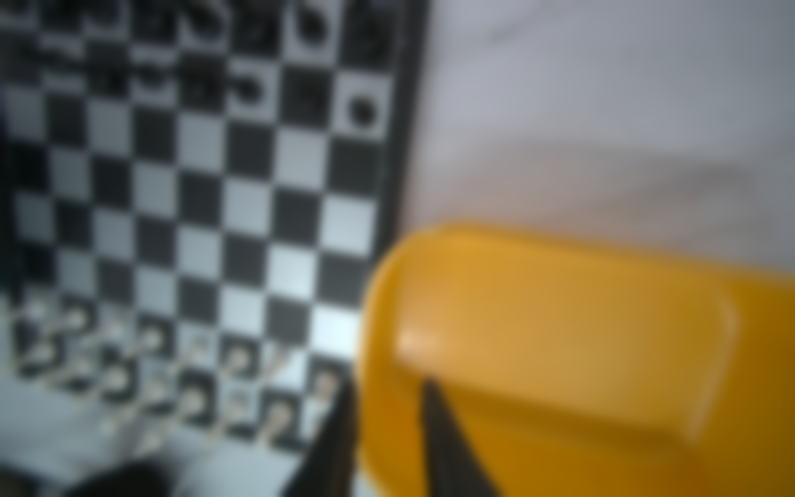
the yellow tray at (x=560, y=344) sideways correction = right 0.12 m
